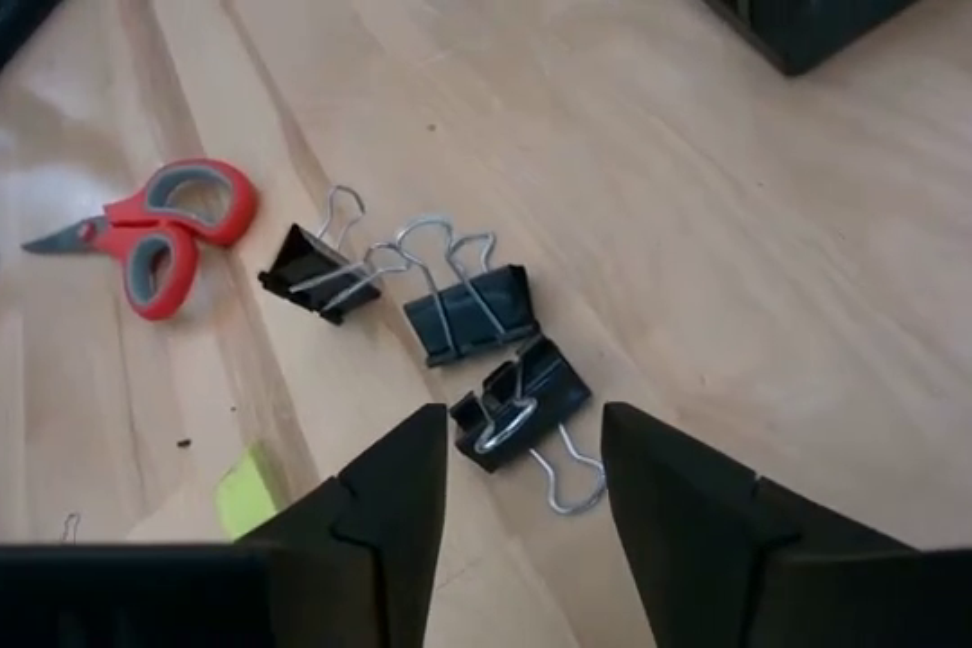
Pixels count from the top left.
From the camera's view, is it false that the scissors is to the right of the gripper?
(a) no
(b) yes
Answer: (b)
If the scissors were nudged away from the picture's centre line, which way would it travel, right or left?
(a) left
(b) right
Answer: (a)
